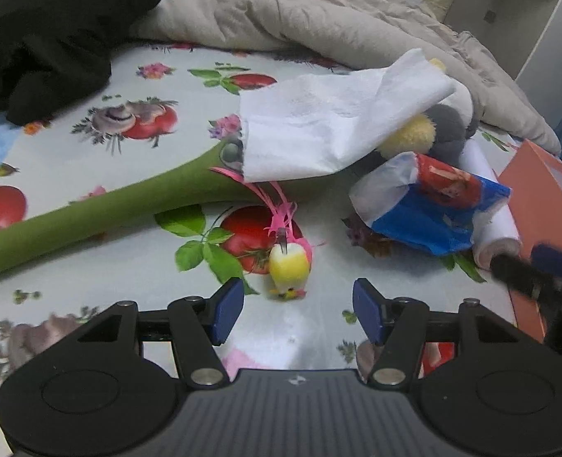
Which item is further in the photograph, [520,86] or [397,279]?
[520,86]

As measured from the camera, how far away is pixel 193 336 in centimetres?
7.8

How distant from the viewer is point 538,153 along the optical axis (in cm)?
29.4

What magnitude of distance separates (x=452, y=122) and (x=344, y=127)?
0.383 ft

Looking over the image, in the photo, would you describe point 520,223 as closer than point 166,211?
No

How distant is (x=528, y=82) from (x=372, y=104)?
1.964 m

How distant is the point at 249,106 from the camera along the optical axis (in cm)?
26.9

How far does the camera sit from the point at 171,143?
28.9cm

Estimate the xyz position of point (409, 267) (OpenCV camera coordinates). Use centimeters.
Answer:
(11.8, 3.7, 26.7)

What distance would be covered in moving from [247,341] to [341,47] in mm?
487

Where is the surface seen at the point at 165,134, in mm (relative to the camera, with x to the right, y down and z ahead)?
(-121, -96, 296)

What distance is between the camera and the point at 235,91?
1.222ft

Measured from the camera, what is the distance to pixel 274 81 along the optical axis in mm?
411

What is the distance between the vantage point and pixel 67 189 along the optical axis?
22.8 centimetres

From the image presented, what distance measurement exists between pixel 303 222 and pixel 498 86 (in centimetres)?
81.0

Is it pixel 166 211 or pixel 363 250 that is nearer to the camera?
pixel 166 211

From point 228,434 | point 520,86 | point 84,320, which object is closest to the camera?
point 228,434

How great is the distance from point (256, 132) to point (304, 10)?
0.363m

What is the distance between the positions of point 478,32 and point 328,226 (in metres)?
2.166

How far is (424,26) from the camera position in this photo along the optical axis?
26.63 inches

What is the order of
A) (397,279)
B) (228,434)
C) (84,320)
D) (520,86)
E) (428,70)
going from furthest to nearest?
(520,86), (397,279), (428,70), (84,320), (228,434)

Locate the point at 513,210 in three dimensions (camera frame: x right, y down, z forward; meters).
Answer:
(0.285, -0.018, 0.301)

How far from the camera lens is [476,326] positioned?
0.258 feet
